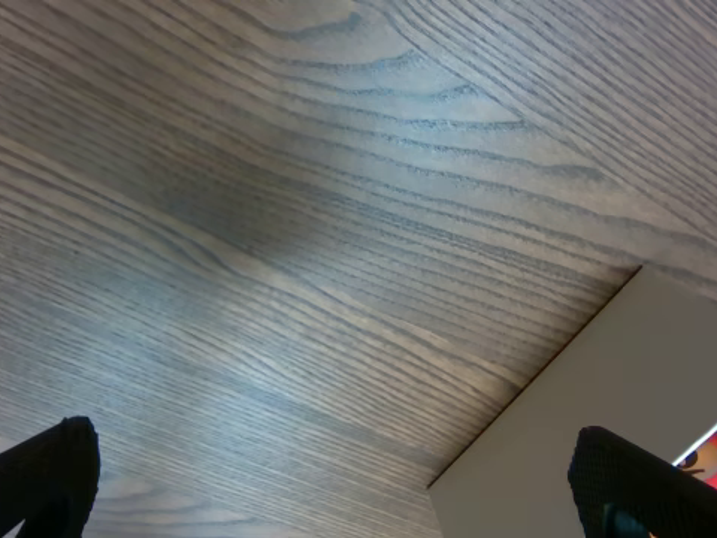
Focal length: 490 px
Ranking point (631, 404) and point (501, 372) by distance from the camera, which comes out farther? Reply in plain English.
Of point (631, 404) and point (501, 372), the more remote from the camera is point (501, 372).
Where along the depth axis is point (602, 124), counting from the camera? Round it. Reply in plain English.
By my estimate, point (602, 124) is 0.25 meters from the camera.
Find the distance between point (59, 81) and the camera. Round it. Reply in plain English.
Seen from the camera, point (59, 81) lies at a depth of 0.20 meters.
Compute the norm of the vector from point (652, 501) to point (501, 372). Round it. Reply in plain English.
The actual distance between point (652, 501) and point (501, 372) is close to 0.22 meters.
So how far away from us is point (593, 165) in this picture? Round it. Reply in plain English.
The estimated depth of point (593, 165) from the camera is 0.25 meters.
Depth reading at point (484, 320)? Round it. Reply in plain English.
From the viewpoint of this photo, point (484, 320) is 0.28 meters away.
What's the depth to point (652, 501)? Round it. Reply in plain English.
Point (652, 501) is at a depth of 0.07 meters.
